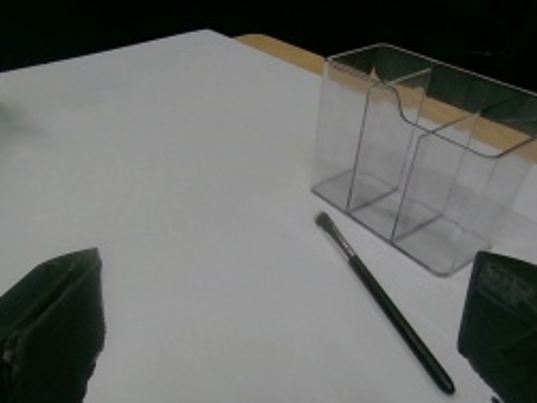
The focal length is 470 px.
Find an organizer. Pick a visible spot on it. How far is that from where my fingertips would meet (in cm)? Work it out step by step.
Where the fingertips would meet: at (272, 282), depth ≈ 11.2 cm
Organizer: at (433, 133), depth ≈ 25.6 cm
Forward = object depth - fingertip depth = 25.6 - 11.2 = 14.4 cm
Right of the fingertips ≈ 10.1 cm
Down from the fingertips ≈ -7.4 cm
Straight-line distance = √(forward² + right² + down²) = √(14.4² + 10.1² + (-7.4)²) = 19.1 cm
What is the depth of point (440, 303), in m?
0.274
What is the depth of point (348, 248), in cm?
30.4
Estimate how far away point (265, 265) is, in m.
0.300
